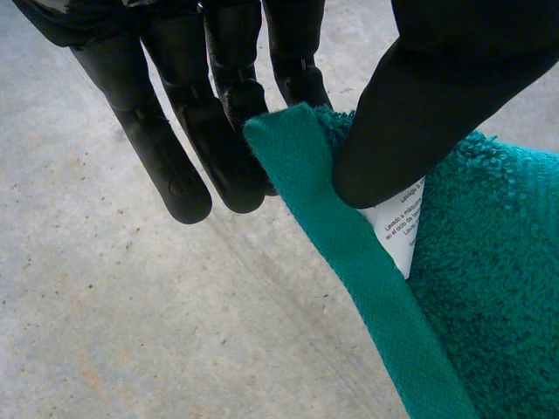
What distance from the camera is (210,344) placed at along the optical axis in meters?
0.64

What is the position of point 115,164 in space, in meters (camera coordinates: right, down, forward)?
(-0.393, -0.115, 0.816)

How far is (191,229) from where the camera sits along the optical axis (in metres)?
0.75

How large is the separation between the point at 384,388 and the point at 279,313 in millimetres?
234

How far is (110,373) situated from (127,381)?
36 millimetres

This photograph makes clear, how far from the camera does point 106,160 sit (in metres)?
0.82

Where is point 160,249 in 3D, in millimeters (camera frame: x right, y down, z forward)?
(-254, 78, 723)

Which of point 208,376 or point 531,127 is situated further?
point 531,127

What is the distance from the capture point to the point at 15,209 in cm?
74.7

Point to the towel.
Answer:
[489, 305]

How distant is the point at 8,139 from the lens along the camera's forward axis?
0.83 m

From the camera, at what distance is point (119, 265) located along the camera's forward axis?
27.58 inches

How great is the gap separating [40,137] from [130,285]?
472mm

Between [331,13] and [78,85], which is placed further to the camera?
[331,13]

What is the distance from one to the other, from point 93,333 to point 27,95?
0.68 m

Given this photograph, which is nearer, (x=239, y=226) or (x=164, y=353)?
(x=164, y=353)

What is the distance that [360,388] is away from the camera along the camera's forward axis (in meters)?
0.62

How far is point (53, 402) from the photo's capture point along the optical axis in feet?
1.91
